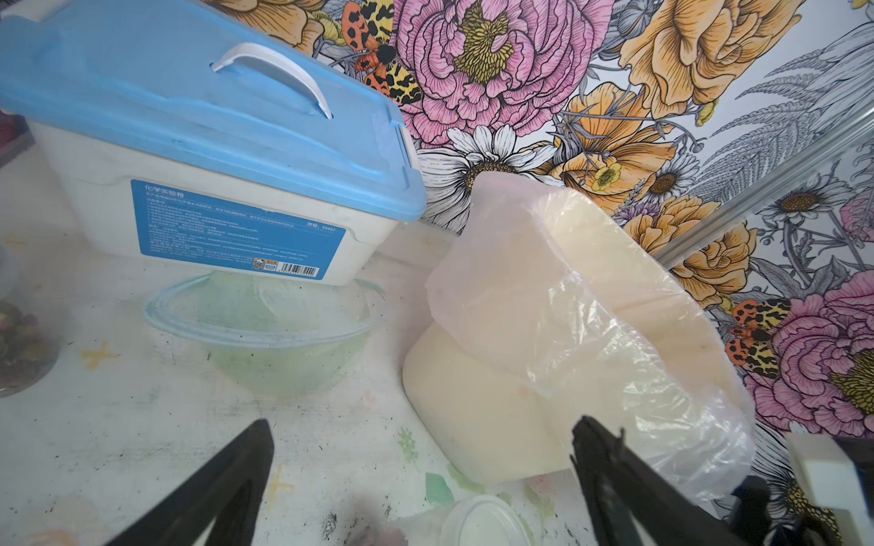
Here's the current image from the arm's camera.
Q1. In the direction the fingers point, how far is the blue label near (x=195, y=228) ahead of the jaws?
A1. 8.4 inches

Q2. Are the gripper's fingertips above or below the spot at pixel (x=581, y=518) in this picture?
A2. above

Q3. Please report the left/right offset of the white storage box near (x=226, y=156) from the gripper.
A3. left by 6.0 inches

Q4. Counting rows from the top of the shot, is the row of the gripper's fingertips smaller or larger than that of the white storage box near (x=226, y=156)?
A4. larger

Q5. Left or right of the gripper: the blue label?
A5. left

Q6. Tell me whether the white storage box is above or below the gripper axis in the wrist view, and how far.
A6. up by 2.0 inches

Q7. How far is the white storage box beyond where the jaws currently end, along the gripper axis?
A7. 7.1 inches

